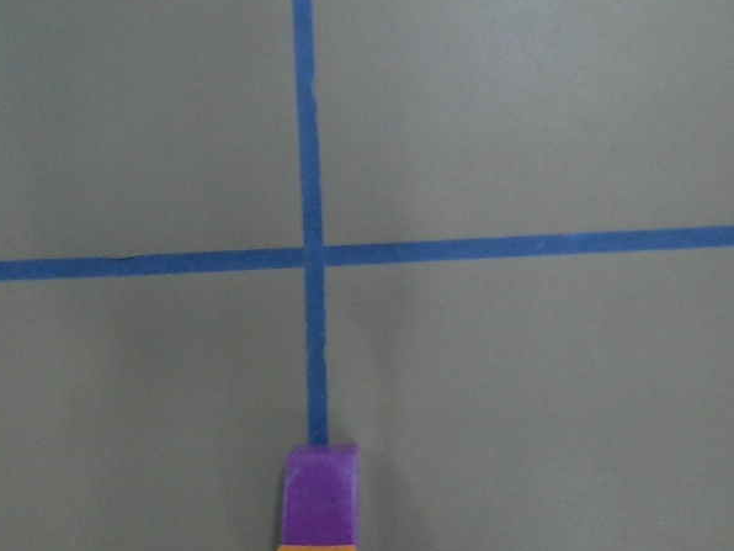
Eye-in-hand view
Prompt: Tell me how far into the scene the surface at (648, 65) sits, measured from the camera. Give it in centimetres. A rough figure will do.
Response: approximately 28 centimetres

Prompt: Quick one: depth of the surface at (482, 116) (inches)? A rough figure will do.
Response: approximately 11 inches

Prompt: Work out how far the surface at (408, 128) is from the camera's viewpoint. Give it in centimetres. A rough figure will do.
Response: approximately 28 centimetres

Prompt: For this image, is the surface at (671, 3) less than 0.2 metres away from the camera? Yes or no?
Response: no

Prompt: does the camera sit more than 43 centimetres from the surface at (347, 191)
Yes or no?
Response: no

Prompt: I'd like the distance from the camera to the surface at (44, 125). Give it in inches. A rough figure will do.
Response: approximately 11 inches

